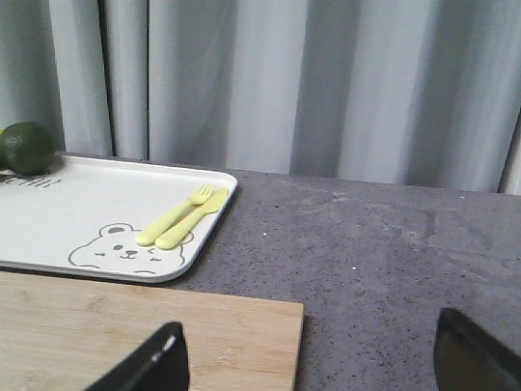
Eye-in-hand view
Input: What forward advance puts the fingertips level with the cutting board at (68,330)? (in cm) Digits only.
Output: 21.8
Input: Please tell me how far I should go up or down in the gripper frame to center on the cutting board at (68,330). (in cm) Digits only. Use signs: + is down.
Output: 13.9
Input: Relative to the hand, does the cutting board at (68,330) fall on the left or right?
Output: left
